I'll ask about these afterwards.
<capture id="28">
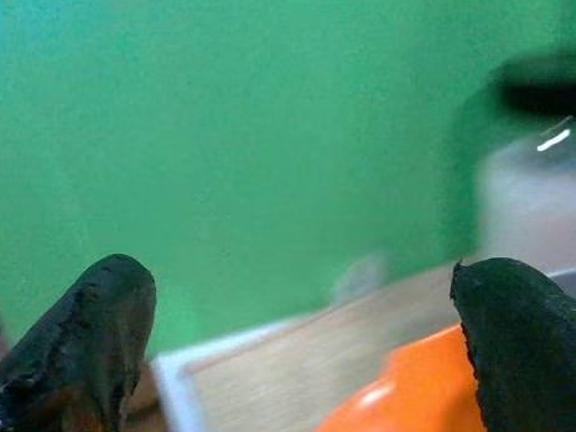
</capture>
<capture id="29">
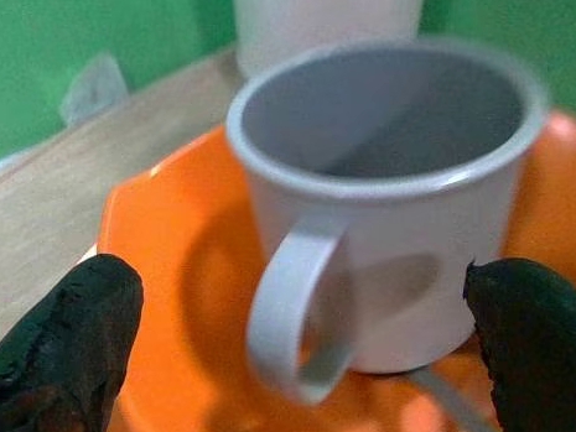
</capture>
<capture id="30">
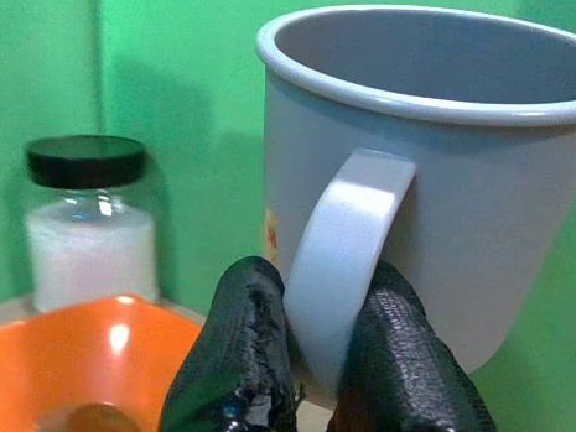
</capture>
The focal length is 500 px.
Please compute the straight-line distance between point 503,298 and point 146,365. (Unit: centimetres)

27.8 cm

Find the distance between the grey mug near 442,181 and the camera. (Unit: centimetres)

8.6 cm

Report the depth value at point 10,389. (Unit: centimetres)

30.2 cm

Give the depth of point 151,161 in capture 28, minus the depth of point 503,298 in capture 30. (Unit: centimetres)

22.0 cm

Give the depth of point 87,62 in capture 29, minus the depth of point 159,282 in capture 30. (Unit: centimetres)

-20.3 cm

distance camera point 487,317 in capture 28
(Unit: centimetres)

8.8 cm

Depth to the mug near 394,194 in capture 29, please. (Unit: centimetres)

11.9 cm

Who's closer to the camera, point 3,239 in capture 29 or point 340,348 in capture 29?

Point 340,348 in capture 29

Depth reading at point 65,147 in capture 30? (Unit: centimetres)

40.2 cm

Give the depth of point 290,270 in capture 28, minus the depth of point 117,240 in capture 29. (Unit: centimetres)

21.8 cm

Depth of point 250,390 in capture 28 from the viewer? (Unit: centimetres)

32.6 cm

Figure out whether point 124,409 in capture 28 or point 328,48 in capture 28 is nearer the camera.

Point 124,409 in capture 28

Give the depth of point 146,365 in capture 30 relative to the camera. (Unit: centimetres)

33.4 cm

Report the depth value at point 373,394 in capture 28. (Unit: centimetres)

28.6 cm

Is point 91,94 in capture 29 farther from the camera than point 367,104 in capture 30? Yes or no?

Yes

